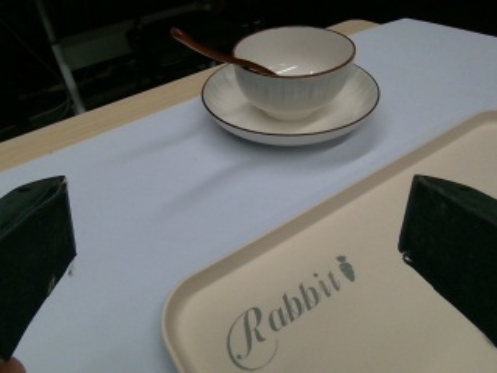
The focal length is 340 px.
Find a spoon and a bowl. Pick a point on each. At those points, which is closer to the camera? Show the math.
Spoon: pixel (182, 36), depth ≈ 24.7 cm
Bowl: pixel (308, 53), depth ≈ 36.0 cm
Comparison: 24.7 < 36.0
Closer to the camera: spoon
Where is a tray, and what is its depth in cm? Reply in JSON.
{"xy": [247, 322], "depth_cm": 20.5}
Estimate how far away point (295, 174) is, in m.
0.302
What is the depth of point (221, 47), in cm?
114.7
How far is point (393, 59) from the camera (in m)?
0.451
